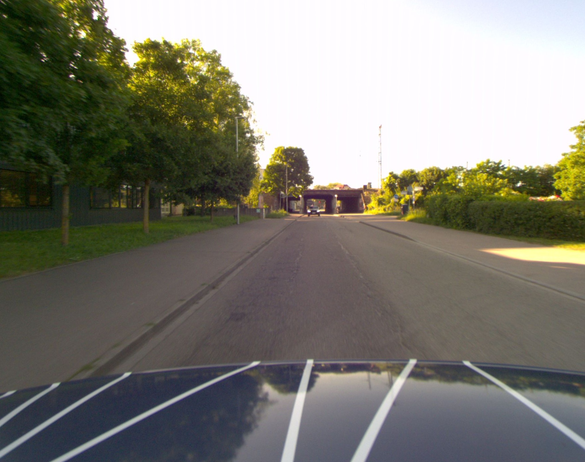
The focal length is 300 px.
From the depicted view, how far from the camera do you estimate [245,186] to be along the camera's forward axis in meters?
22.3

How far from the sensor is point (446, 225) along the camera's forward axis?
19.5 meters

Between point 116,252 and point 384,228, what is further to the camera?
point 384,228

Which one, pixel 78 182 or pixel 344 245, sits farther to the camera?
pixel 344 245

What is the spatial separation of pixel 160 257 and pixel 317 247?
587 centimetres

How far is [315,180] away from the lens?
55677 mm

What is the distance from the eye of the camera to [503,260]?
9.28 m

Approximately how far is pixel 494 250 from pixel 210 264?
10.2 meters

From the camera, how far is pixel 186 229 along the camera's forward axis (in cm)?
1659

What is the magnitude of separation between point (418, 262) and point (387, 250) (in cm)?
252

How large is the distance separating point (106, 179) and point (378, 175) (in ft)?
231

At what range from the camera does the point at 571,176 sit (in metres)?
36.7

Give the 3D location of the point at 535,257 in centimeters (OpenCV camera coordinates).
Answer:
(791, 86, 954)

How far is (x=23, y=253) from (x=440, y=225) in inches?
835

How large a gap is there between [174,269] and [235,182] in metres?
12.8

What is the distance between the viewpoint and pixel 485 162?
6571 cm

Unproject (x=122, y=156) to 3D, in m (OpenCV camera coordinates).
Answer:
(-6.85, -3.05, 12.57)

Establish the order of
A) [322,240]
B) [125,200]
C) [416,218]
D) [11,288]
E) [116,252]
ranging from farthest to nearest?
[416,218], [125,200], [322,240], [116,252], [11,288]

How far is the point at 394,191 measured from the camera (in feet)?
217

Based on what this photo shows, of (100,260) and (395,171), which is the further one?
(395,171)

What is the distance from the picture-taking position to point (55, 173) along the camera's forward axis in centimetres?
743

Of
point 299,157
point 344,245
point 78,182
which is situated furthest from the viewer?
point 299,157

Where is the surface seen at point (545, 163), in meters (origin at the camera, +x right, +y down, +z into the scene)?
(56.93, -15.16, 63.98)
